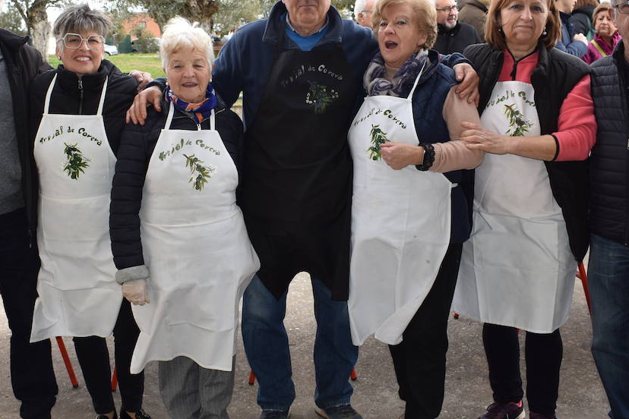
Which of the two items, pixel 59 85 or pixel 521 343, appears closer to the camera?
pixel 59 85

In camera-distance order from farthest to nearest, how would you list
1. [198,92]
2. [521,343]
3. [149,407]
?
[521,343] → [149,407] → [198,92]

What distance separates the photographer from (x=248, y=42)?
2.69m

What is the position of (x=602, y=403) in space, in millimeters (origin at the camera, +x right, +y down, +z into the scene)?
(1286, 865, 3228)

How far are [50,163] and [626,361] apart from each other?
90.7 inches

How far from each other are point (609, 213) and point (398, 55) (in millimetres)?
947

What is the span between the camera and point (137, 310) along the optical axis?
2596 millimetres

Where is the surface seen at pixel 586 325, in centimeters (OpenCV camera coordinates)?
(153, 65, 403)

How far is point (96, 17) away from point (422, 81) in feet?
4.21

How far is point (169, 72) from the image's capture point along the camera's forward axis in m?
2.44

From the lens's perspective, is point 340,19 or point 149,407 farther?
point 149,407

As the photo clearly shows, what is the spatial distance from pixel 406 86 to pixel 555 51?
0.58 metres

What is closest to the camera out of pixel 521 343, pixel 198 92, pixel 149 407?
pixel 198 92

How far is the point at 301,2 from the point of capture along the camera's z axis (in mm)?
2548

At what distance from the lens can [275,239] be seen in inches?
105

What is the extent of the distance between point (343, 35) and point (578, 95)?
888mm

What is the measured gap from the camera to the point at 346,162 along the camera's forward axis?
265 centimetres

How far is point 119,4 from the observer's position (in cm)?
1600

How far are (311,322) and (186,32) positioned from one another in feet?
7.12

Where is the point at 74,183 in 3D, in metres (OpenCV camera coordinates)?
(-0.93, -0.10, 2.50)

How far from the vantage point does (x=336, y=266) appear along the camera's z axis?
2705mm

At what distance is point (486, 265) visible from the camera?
109 inches
